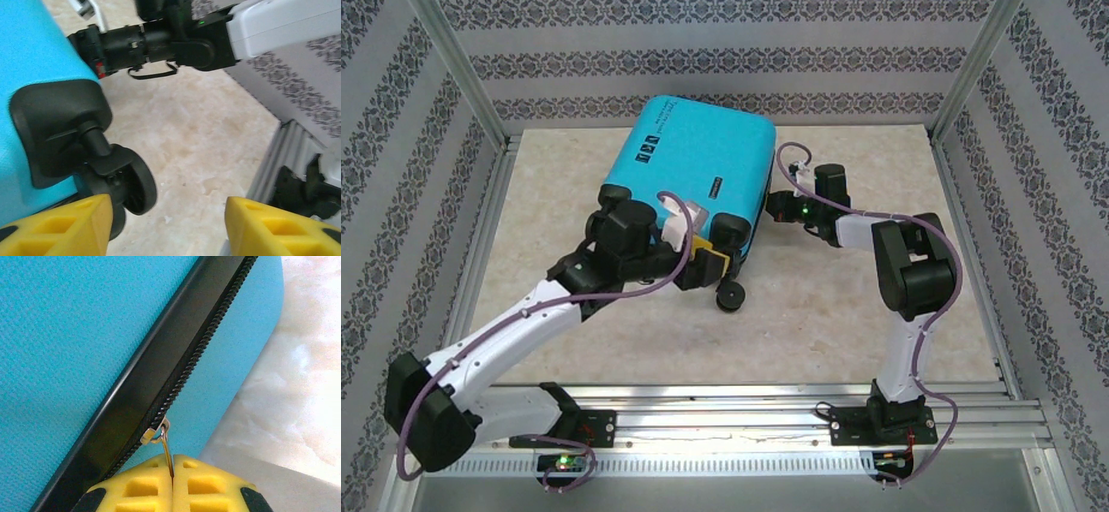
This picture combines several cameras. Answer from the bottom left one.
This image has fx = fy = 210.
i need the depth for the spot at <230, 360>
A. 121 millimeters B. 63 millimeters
A.
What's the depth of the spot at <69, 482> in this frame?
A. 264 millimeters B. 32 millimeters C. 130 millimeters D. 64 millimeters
D.
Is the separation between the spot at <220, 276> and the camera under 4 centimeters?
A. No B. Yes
A.
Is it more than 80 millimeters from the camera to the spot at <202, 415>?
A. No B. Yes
B.
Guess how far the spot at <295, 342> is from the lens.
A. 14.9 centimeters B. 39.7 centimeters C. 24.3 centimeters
A.
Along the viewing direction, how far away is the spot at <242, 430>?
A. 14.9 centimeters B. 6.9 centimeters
A.
